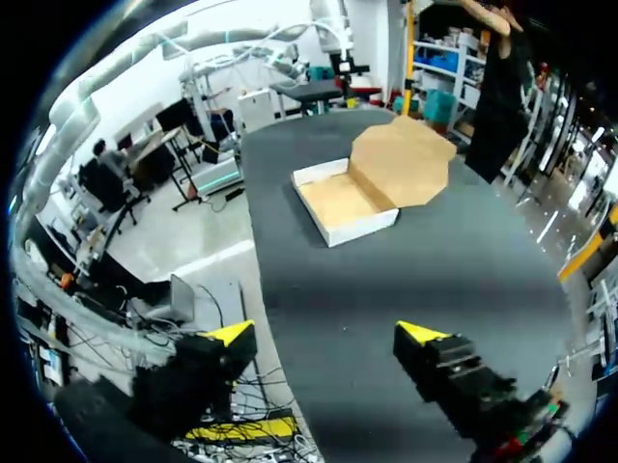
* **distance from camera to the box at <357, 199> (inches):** 17
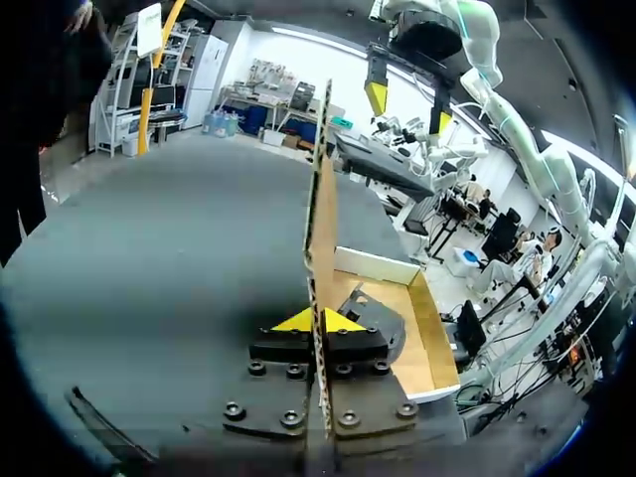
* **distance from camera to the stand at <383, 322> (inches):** 9
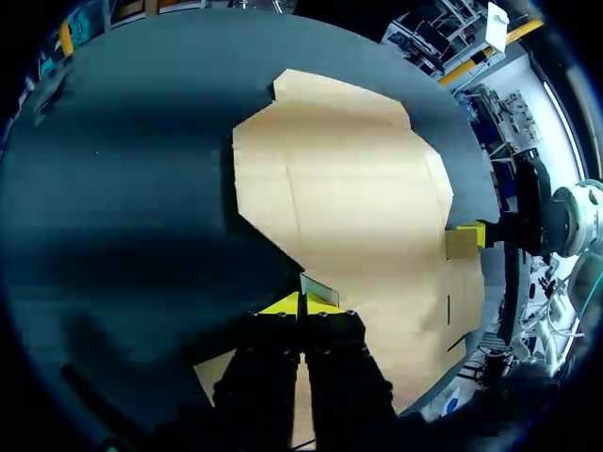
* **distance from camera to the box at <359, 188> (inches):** 6
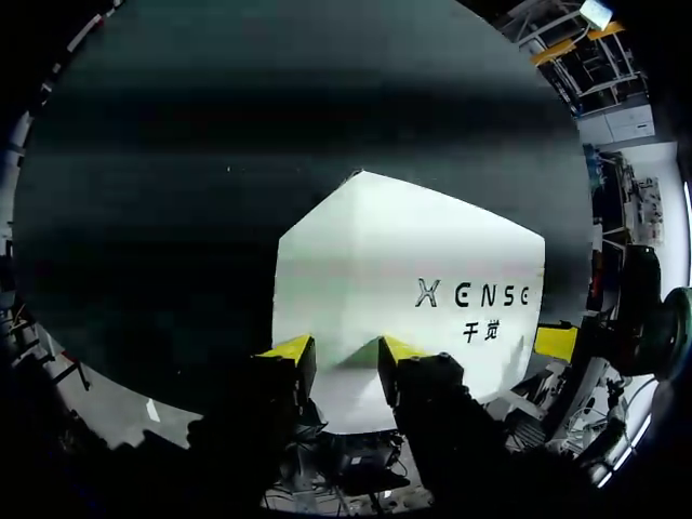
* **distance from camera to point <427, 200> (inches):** 4
